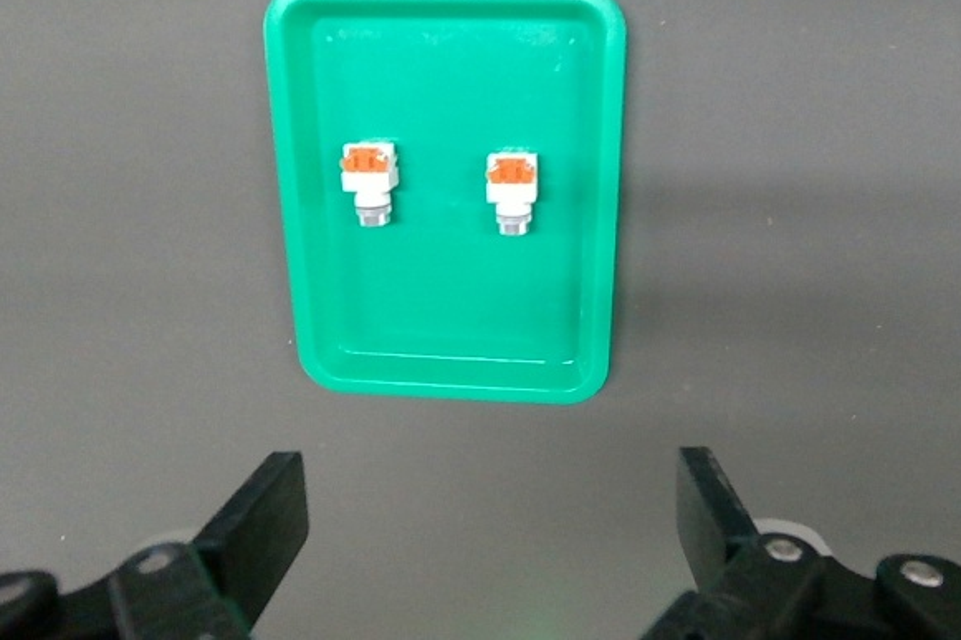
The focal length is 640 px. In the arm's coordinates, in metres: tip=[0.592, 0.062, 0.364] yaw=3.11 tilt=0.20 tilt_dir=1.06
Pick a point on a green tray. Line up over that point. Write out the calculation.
Green tray: at (427, 305)
Spot straight below the gripper: (564, 205)
Offset right in the picture ≈ -0.118 m
Offset up in the picture ≈ -0.089 m
Picture right, in the arm's axes = (cos(yaw), sin(yaw)) = (cos(3.11), sin(3.11)) = (-1.000, 0.032)
Picture up, in the arm's axes = (-sin(yaw), cos(yaw)) = (-0.032, -1.000)
Move = offset right × picture right + offset up × picture up = -0.118 × (-1.000, 0.032) + (-0.089) × (-0.032, -1.000) = (0.121, 0.085) m
New position = tip + move = (0.592, 0.062) + (0.121, 0.085) = (0.713, 0.147) m
Length of the move = √(0.121² + 0.085²) = 0.148 m
Already lined up (within 0.02 m)? 0.148 ≥ 0.02, so no
